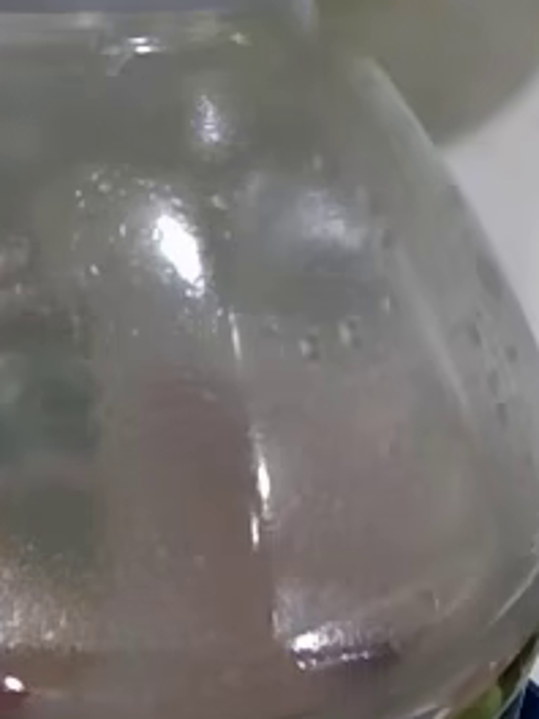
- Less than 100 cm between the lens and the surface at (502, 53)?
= Yes
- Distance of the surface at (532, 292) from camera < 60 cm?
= Yes
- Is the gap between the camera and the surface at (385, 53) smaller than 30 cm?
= No
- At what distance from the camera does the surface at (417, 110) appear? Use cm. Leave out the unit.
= 48.3
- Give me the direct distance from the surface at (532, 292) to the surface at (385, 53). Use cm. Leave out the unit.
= 12.5
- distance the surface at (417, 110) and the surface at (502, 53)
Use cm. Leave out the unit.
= 4.7
